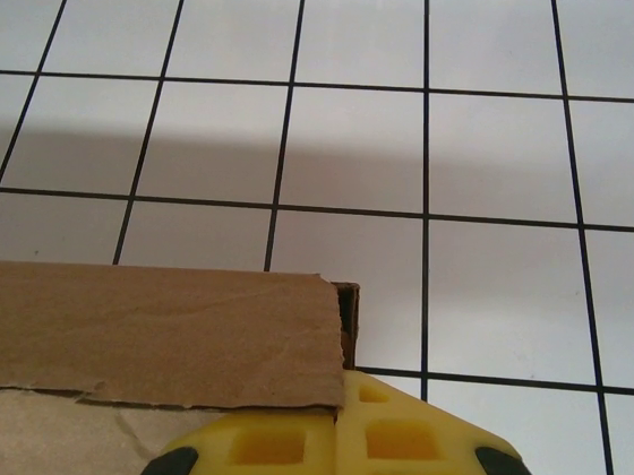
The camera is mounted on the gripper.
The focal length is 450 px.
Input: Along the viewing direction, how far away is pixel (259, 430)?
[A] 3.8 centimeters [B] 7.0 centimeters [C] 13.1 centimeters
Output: B
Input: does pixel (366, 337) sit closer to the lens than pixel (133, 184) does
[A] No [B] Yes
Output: B
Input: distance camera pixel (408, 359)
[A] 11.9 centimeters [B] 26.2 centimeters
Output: B
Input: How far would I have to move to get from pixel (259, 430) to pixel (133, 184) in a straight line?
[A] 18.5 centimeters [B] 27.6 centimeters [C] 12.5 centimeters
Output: B
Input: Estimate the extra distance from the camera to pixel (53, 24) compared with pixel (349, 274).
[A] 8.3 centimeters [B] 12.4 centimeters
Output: A
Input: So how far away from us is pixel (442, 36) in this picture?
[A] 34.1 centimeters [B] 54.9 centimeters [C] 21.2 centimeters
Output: A
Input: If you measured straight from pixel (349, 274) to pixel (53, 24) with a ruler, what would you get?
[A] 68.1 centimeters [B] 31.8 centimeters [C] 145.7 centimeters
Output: B
